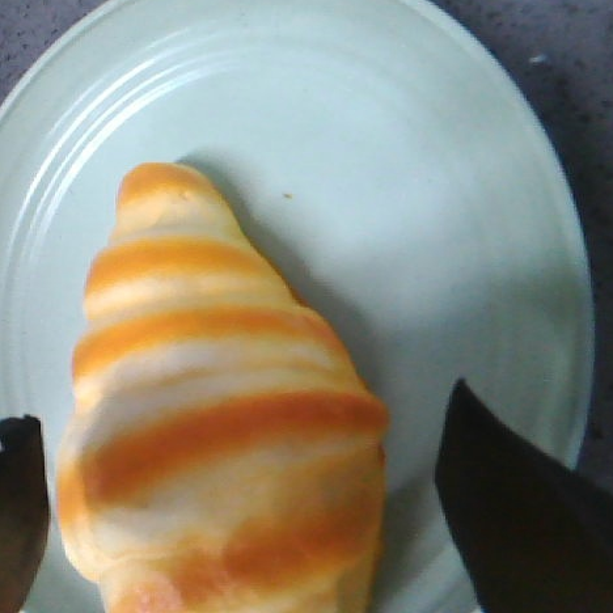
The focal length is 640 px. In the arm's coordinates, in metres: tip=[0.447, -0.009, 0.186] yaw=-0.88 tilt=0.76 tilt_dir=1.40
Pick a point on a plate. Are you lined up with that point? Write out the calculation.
Plate: at (376, 153)
Where the gripper would land if lowered vertically: (261, 457)
Error right in the picture ≈ 0.010 m
Error up in the picture ≈ 0.075 m
Picture right, in the arm's axes = (cos(yaw), sin(yaw)) = (cos(-0.88), sin(-0.88)) = (0.637, -0.771)
Picture up, in the arm's axes = (-sin(yaw), cos(yaw)) = (0.771, 0.637)
Move = error right × picture right + error up × picture up = 0.010 × (0.637, -0.771) + 0.075 × (0.771, 0.637) = (0.064, 0.040) m
Target = tip + move = (0.447, -0.009) + (0.064, 0.040) = (0.511, 0.031) m
Distance to move = √(0.064² + 0.040²) = 0.075 m
Lined up (within 0.02 m)? 0.075 ≥ 0.02, so no
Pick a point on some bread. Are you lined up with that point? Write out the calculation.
Bread: at (222, 455)
Where the gripper would land if lowered vertically: (261, 457)
Error right in the picture ≈ -0.007 m
Error up in the picture ≈ 0.001 m
Picture right, in the arm's axes = (cos(yaw), sin(yaw)) = (cos(-0.88), sin(-0.88)) = (0.637, -0.771)
Picture up, in the arm's axes = (-sin(yaw), cos(yaw)) = (0.771, 0.637)
Move = error right × picture right + error up × picture up = -0.007 × (0.637, -0.771) + 0.001 × (0.771, 0.637) = (-0.004, 0.006) m
Target = tip + move = (0.447, -0.009) + (-0.004, 0.006) = (0.443, -0.003) m
Distance to move = √((-0.004)² + 0.006²) = 0.007 m
Lined up (within 0.02 m)? 0.007 < 0.02, so yes
